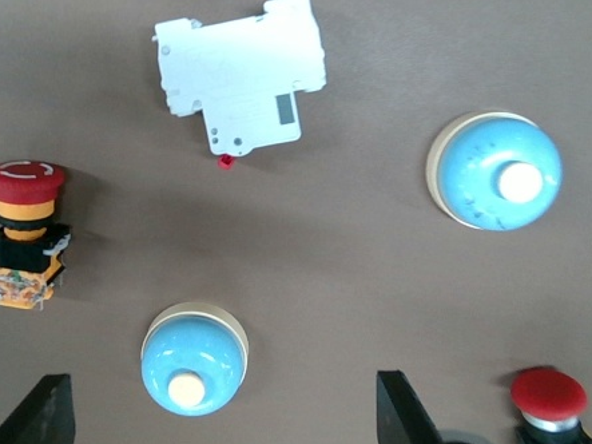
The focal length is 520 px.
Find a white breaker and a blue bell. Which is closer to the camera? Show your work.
White breaker: at (242, 74), depth ≈ 24.4 cm
Blue bell: at (191, 360), depth ≈ 28.0 cm
Depths: 24.4 < 28.0
Answer: white breaker
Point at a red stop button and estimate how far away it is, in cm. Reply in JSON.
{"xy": [22, 233], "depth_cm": 27.3}
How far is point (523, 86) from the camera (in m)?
0.273
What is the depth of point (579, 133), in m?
0.278
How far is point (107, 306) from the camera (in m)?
0.313
